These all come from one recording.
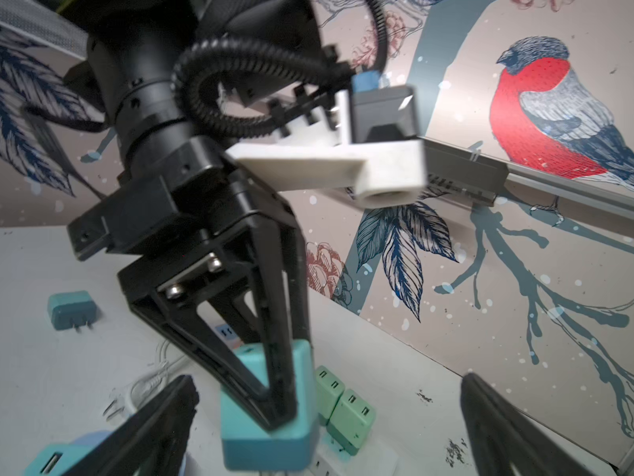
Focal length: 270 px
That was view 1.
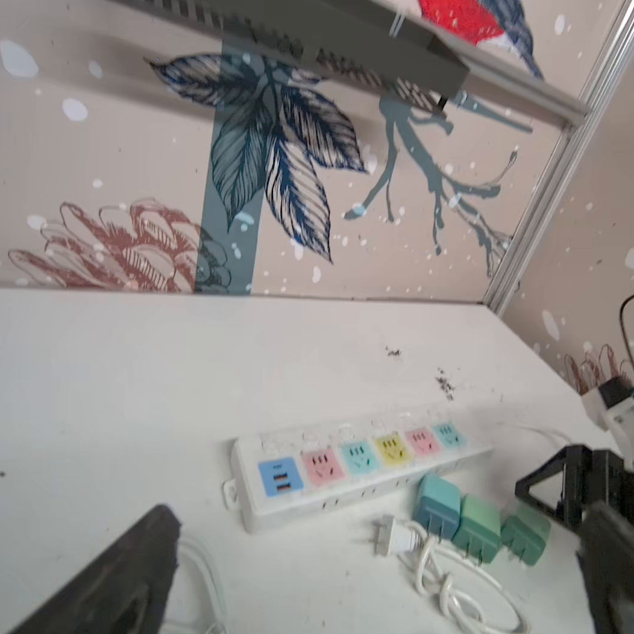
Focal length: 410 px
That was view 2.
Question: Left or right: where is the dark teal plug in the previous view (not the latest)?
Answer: left

